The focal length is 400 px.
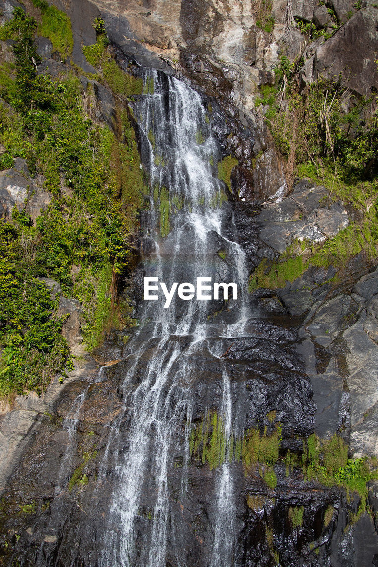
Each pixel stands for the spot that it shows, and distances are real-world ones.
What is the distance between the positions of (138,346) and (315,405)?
4665 mm

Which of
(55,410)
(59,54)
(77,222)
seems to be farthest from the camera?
(59,54)

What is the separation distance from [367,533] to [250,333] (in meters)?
5.13

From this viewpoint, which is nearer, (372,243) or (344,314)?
(344,314)

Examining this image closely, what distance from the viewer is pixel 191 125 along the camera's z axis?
15637mm

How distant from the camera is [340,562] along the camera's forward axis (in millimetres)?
7175

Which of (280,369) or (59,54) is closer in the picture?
(280,369)

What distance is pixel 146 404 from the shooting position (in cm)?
860

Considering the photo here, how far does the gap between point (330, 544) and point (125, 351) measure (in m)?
6.09

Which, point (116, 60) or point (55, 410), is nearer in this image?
point (55, 410)

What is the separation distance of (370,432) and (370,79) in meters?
13.0

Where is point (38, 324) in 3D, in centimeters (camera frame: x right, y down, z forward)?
(-369, 102, 972)

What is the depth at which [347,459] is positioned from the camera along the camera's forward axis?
7.61m

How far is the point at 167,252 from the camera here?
511 inches

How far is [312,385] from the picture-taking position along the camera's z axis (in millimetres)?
8315

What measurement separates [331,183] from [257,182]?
2696 millimetres

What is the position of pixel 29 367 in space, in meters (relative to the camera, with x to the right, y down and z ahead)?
(-3.73, 1.96, 9.25)

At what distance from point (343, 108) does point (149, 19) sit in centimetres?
1096

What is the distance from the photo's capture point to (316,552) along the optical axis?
7175mm

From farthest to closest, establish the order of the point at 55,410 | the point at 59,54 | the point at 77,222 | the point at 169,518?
the point at 59,54 > the point at 77,222 > the point at 55,410 > the point at 169,518

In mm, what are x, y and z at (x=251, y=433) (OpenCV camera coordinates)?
(1232, 2976, 7891)

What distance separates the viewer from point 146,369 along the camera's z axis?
934 centimetres

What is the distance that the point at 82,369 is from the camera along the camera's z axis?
32.4 feet
